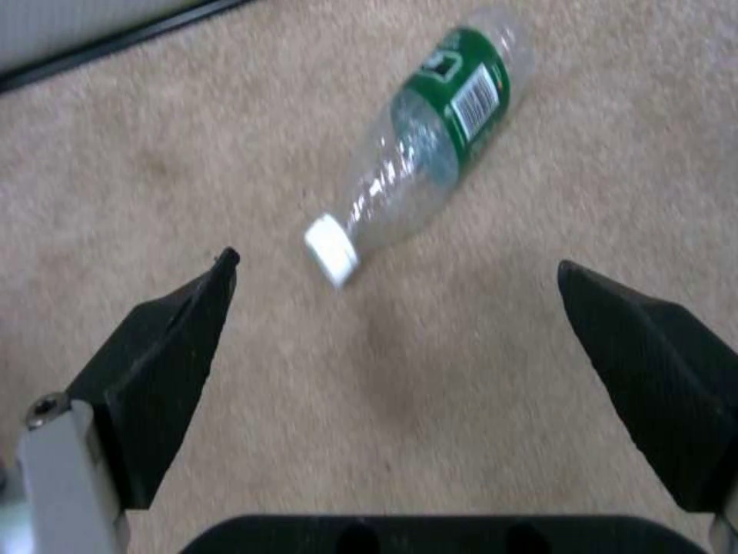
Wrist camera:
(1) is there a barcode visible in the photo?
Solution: yes, there's a barcode visible on the label.
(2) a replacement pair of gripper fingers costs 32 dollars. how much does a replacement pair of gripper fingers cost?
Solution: 32 dollars
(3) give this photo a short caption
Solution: gripper reaching toward a bottle on the floor
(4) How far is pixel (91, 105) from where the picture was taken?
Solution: From the lens, pixel (91, 105) is about 326 mm away.
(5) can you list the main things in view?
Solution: plastic bottle, carpet, black gripper fingers
